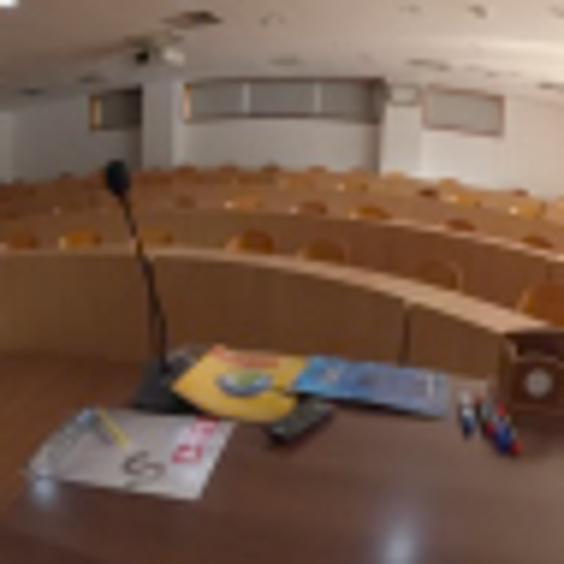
Operator: Which is nearer to us in this shot, the spot at column 471, row 121 or the brown tabletop at column 287, row 555?
Robot: The brown tabletop at column 287, row 555
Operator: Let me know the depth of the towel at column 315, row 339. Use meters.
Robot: No towel in view, so I can't say.
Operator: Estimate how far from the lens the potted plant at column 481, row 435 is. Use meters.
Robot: This photo doesn't show any potted plant.
